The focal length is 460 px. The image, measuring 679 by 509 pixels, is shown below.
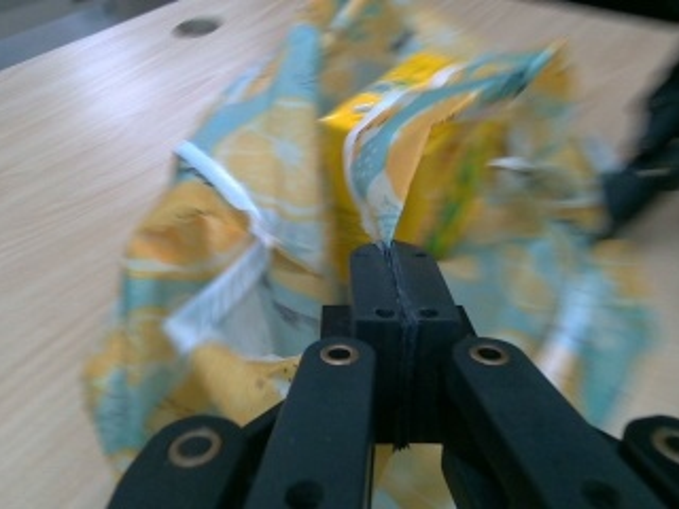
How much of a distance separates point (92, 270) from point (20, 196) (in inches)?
4.08

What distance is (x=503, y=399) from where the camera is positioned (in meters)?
0.06

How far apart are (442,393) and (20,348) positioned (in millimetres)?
235

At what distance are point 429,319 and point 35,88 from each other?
47.9 centimetres

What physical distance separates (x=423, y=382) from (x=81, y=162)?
1.109 ft

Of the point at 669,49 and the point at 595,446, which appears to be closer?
the point at 595,446

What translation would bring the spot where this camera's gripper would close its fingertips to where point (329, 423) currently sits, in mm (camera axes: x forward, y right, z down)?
(-56, -11, 14)

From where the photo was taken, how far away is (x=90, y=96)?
1.317 ft

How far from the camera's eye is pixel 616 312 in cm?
21.9

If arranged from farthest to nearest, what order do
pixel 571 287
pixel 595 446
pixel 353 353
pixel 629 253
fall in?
pixel 629 253
pixel 571 287
pixel 353 353
pixel 595 446

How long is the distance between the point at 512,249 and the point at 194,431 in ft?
0.67

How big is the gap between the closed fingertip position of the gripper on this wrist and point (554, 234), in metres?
0.16

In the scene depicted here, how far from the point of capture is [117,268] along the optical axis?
263 millimetres

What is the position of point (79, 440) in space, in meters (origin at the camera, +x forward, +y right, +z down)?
(0.197, -0.112, 0.080)

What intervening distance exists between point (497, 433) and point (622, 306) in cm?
20.3

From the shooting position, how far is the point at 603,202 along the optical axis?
23.6 centimetres

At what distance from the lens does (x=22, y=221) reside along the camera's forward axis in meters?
0.29

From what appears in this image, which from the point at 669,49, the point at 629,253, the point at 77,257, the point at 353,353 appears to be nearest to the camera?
the point at 353,353

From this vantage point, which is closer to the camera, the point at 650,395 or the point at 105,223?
the point at 650,395

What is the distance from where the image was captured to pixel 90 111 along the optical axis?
1.263ft

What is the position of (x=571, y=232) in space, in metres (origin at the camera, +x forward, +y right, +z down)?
(0.240, 0.122, -0.012)

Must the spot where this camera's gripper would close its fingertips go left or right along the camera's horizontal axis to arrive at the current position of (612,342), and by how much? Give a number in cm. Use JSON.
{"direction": "right", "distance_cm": 11.5}

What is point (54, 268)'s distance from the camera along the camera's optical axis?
266 mm

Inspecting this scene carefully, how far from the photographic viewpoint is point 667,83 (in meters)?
0.23

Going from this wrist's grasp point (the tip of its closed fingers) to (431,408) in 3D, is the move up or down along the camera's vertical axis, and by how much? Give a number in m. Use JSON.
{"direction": "down", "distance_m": 0.020}

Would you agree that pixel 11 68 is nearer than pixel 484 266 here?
No

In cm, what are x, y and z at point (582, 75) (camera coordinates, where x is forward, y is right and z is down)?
(37.8, 20.1, -14.8)
